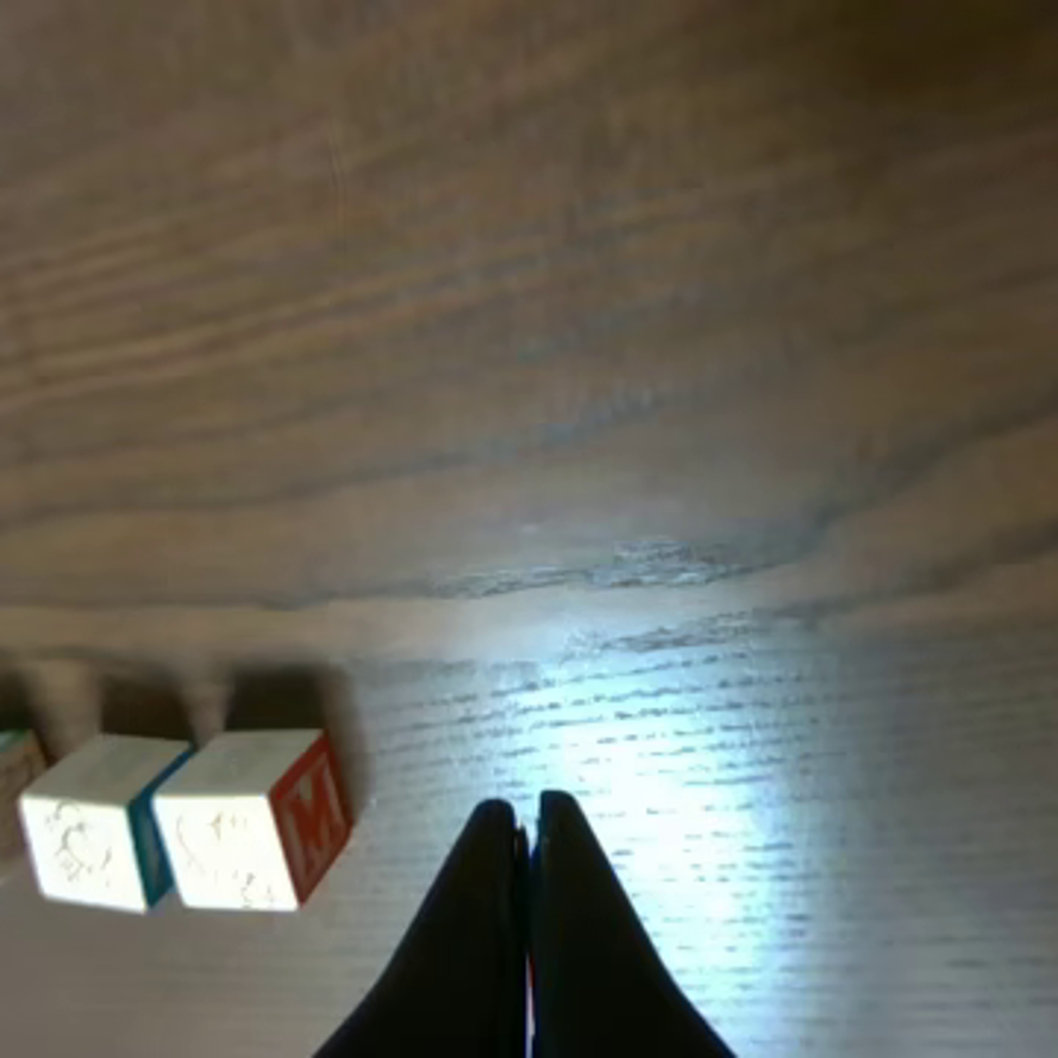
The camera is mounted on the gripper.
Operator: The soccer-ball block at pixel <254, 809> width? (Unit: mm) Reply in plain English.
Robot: Maybe 43 millimetres.
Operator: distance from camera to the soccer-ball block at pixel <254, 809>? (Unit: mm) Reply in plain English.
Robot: Depth: 205 millimetres.
